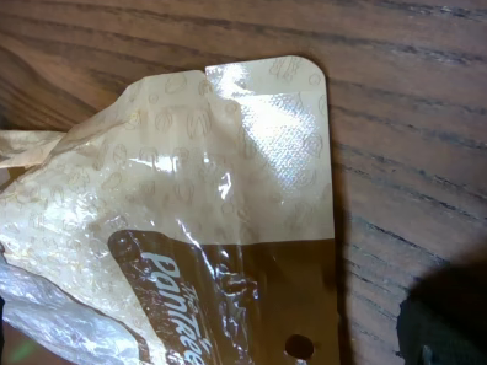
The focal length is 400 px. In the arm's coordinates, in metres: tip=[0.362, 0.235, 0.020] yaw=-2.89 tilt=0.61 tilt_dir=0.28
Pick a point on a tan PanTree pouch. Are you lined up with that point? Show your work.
Tan PanTree pouch: pixel (162, 211)
Spot straight below the gripper: (248, 273)
Error right in the image ≈ -0.024 m
Error up in the image ≈ 0.014 m
Image right, in the arm's axes = (cos(yaw), sin(yaw)) = (cos(-2.89), sin(-2.89)) = (-0.969, -0.249)
Image up, in the arm's axes = (-sin(yaw), cos(yaw)) = (0.249, -0.969)
Move = error right × image right + error up × image up = -0.024 × (-0.969, -0.249) + 0.014 × (0.249, -0.969) = (0.027, -0.008) m
New position = tip + move = (0.362, 0.235) + (0.027, -0.008) = (0.389, 0.227) m
Length of the move = √(0.027² + (-0.008)²) = 0.028 m
Lined up (within 0.02 m)? 0.028 ≥ 0.02, so no
